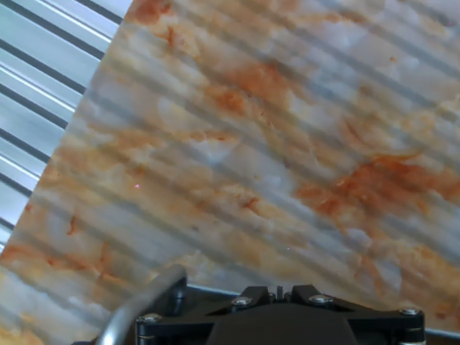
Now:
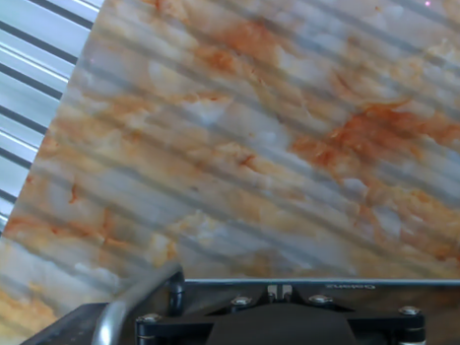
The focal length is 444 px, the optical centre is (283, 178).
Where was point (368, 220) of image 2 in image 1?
[369, 272]
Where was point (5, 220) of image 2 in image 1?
[1, 247]
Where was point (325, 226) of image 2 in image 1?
[325, 275]
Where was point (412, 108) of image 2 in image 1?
[421, 162]
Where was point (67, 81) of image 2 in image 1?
[73, 110]
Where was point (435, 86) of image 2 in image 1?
[446, 141]
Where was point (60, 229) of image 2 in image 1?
[56, 260]
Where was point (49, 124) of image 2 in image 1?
[52, 153]
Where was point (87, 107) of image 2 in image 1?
[91, 139]
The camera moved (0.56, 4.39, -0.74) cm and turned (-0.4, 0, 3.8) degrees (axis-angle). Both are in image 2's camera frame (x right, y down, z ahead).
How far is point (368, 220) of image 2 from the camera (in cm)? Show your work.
In image 1: (369, 272)
Lens distortion: small
Without the rotation = (369, 272) rotated by (0.4, 0, -3.8) degrees = (375, 263)
Shift in y = 263 - 220 = 43 px
Pixels from centre = 263 - 178 = 85 px
Depth = (focal length * move down - pixels from centre * move ahead) / shift = (444 * 4.39 - 85 * (-0.74)) / 43 = (1949.16 - (-62.9)) / 43 = 2012.06 / 43 = 46.8 cm
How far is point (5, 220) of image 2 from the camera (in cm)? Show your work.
In image 1: (1, 247)
Lens distortion: small
Without the rotation = (1, 247) rotated by (0.4, 0, -3.8) degrees = (6, 262)
Shift in y = 262 - 220 = 42 px
Pixels from centre = 262 - 178 = 84 px
Depth = (focal length * move down - pixels from centre * move ahead) / shift = (444 * 4.39 - 84 * (-0.74)) / 42 = (1949.16 - (-62.16)) / 42 = 2011.32 / 42 = 47.9 cm
